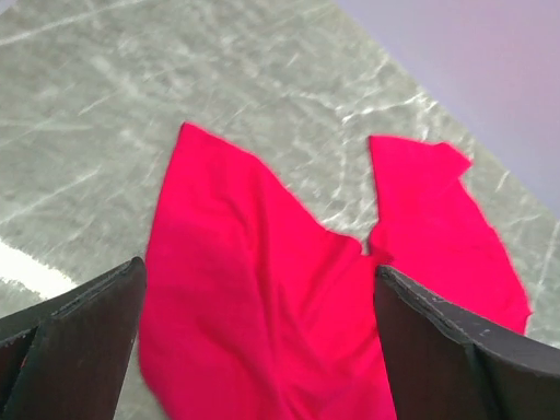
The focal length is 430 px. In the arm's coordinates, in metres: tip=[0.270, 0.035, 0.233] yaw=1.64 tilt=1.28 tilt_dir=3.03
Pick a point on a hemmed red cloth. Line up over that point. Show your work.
Hemmed red cloth: at (263, 360)
Going straight down, the gripper lands at: (117, 326)
Gap right in the picture ≈ 0.128 m
Gap up in the picture ≈ -0.021 m
Picture right, in the arm's axes = (cos(yaw), sin(yaw)) = (cos(1.64), sin(1.64)) = (-0.069, 0.998)
Picture up, in the arm's axes = (-sin(yaw), cos(yaw)) = (-0.998, -0.069)
Move = gap right × picture right + gap up × picture up = 0.128 × (-0.069, 0.998) + (-0.021) × (-0.998, -0.069) = (0.012, 0.129) m
Goal = tip + move = (0.270, 0.035) + (0.012, 0.129) = (0.282, 0.164) m
Distance to move = √(0.012² + 0.129²) = 0.130 m
Lined up to begin with (within 0.02 m)? 0.130 ≥ 0.02, so no
